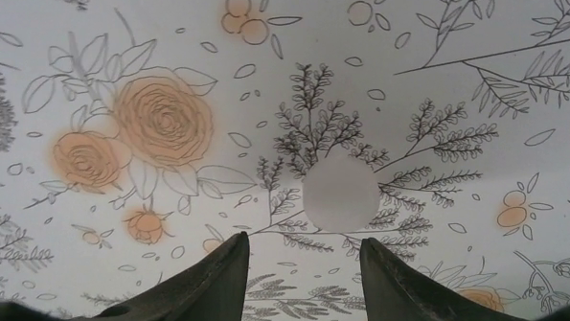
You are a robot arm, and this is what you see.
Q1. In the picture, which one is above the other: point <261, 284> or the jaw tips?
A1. the jaw tips

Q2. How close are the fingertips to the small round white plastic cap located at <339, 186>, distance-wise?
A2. around 0.030m

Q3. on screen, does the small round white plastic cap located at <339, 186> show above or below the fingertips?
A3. above

